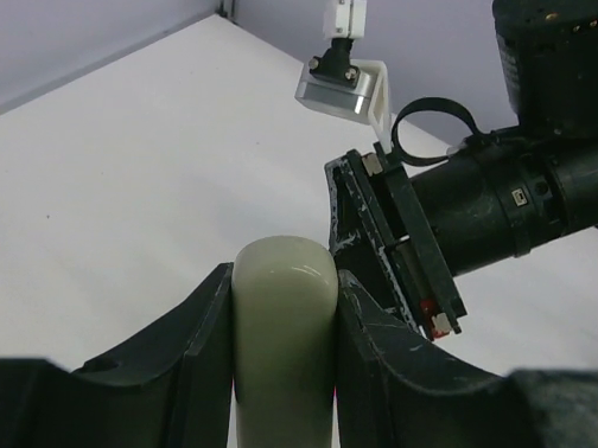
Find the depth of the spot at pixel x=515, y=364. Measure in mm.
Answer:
Around 461 mm
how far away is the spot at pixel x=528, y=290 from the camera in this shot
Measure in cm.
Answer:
Around 52.2 cm
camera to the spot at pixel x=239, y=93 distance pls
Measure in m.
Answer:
Around 0.642 m
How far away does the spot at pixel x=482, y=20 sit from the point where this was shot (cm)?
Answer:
Around 59.7 cm
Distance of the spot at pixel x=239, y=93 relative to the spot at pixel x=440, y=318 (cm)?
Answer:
Around 50.6 cm
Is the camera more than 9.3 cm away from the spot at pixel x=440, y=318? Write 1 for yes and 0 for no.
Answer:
1
